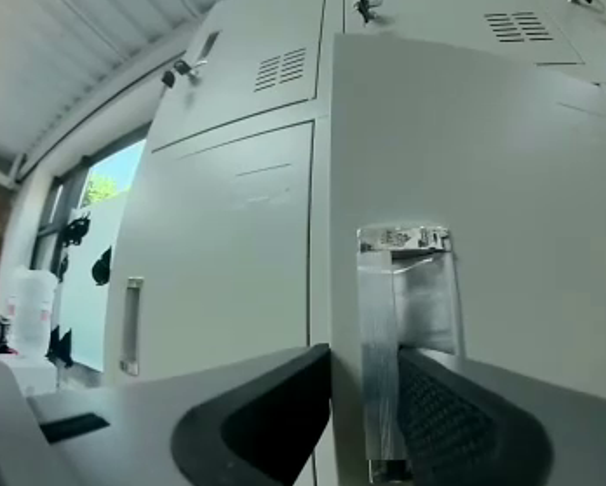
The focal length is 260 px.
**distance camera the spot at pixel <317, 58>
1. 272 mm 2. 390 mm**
1.

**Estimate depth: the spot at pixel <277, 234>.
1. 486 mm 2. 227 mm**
2.

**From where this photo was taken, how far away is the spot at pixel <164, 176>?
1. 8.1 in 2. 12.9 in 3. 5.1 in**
2.

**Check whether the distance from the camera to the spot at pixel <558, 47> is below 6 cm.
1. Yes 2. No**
2.

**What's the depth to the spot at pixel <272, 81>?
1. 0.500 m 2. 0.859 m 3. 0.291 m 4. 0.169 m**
3.

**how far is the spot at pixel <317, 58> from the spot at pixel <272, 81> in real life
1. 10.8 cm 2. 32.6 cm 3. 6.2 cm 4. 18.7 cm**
3.

